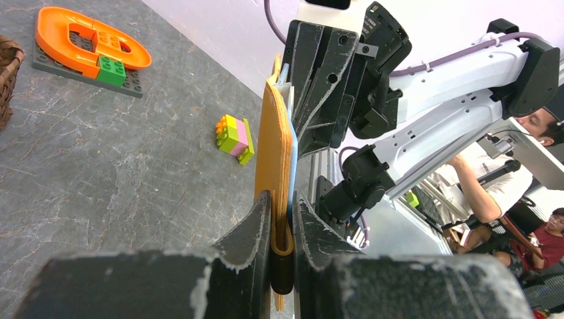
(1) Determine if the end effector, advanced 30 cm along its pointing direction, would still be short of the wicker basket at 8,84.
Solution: no
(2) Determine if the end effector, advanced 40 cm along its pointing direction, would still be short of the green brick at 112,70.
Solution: no
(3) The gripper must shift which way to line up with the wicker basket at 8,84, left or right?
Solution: It's left for the wicker basket at 8,84.
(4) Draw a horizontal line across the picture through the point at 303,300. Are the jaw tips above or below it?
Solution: In the picture, the jaw tips are above the point at 303,300.
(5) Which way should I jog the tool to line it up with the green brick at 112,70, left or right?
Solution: Easy: left.
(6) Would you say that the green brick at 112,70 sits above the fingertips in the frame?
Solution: Yes.
